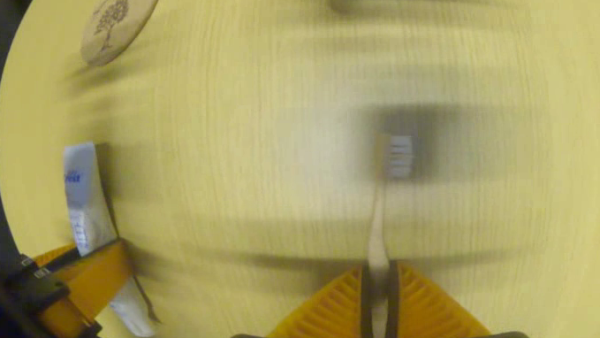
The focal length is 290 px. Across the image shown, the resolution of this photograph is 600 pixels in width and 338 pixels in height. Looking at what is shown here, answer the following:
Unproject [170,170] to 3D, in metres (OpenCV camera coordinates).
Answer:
(-0.072, 0.001, 0.149)

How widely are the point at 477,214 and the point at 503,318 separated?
84 mm

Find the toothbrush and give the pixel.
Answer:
[378,246]

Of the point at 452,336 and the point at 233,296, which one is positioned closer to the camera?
the point at 452,336

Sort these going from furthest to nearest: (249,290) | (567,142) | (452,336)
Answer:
(249,290) → (567,142) → (452,336)

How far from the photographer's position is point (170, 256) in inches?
6.17

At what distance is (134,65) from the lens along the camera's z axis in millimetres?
151

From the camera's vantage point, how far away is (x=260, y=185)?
137 millimetres

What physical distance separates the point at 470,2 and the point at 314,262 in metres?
0.169

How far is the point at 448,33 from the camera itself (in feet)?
0.364

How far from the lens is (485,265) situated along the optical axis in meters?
0.118

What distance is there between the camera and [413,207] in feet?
0.406

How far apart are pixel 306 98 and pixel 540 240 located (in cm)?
14.5

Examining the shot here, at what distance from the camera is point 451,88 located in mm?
114

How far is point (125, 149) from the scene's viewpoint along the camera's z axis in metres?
0.156

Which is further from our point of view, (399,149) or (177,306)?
(177,306)

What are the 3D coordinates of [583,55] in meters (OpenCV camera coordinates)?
(0.151, -0.076, 0.091)

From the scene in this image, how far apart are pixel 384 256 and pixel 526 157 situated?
89 mm
